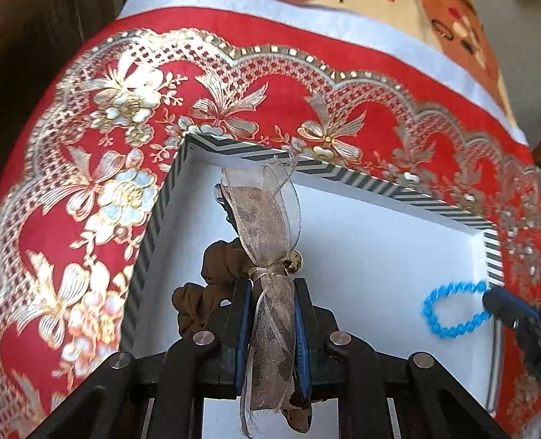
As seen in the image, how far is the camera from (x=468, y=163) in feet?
1.008

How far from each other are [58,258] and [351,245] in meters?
0.240

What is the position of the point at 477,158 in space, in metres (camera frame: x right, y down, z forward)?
(0.303, -0.090, 0.311)

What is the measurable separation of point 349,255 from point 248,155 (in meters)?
0.113

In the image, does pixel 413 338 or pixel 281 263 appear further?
pixel 413 338

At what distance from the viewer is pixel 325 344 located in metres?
0.076

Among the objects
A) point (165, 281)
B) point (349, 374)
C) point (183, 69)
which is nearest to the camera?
point (349, 374)

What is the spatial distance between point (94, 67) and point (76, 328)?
26.6 cm

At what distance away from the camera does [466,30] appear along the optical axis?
1.058 feet

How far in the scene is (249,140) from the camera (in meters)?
0.243

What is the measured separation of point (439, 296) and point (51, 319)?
0.335 m

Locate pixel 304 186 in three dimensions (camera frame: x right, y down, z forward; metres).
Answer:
(0.029, -0.028, 0.231)

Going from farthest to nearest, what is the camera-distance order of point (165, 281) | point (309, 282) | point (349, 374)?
point (309, 282) → point (165, 281) → point (349, 374)

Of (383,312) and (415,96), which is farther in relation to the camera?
(415,96)

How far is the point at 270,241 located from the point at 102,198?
0.153 m

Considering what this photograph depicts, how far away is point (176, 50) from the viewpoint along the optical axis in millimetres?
238

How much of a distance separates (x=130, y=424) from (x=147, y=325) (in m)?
0.119

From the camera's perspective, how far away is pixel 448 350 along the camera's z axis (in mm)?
206

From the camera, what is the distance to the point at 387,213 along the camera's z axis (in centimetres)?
24.2

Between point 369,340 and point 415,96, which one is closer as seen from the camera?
point 369,340

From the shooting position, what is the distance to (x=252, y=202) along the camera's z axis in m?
0.130

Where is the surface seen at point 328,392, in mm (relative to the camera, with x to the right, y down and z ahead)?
(16, 48, 64)

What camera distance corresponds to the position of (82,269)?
169 mm
